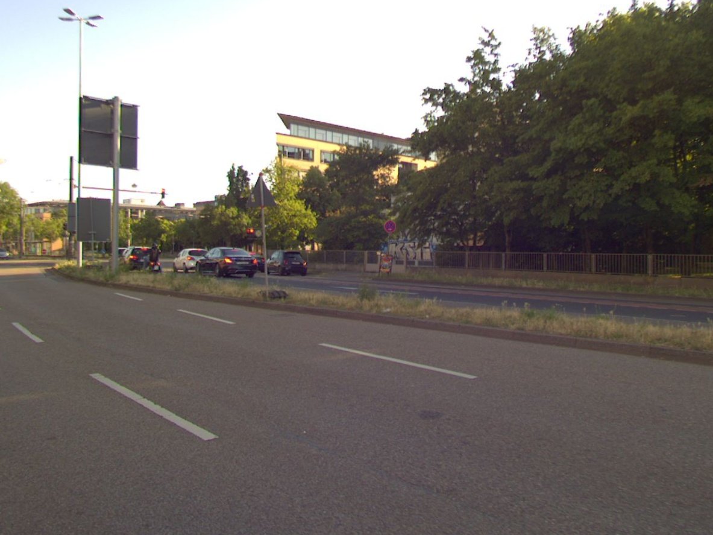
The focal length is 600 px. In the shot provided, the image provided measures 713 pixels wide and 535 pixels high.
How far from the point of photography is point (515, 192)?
78.8ft

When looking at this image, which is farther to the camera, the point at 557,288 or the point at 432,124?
the point at 432,124

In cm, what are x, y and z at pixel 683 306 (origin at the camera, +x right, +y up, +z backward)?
(888, -102, -1624)

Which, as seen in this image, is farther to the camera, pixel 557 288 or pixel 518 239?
pixel 518 239

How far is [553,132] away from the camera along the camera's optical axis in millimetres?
23563

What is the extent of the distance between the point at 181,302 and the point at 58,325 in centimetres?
445

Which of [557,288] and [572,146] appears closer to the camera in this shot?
[572,146]

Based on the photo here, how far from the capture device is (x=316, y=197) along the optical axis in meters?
61.2

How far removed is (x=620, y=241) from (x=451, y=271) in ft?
31.4

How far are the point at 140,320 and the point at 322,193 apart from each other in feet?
167

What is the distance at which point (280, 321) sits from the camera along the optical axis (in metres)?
11.7

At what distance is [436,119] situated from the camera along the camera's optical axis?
3365 centimetres

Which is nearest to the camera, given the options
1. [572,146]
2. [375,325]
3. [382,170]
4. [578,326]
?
[578,326]

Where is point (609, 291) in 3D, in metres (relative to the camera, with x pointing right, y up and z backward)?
(8.91, -0.80, -21.11)

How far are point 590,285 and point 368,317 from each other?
54.8 feet

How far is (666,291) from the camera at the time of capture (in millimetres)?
20597

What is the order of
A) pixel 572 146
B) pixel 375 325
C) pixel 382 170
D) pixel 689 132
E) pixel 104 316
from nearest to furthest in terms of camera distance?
pixel 375 325, pixel 104 316, pixel 572 146, pixel 689 132, pixel 382 170

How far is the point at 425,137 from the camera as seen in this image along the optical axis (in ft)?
92.0

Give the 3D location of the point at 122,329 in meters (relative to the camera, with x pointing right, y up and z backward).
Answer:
(-4.16, -1.06, -10.84)

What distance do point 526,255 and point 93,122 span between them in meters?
23.7

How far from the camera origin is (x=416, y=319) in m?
10.5

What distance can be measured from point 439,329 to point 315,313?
3238 millimetres

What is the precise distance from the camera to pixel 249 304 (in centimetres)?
1406
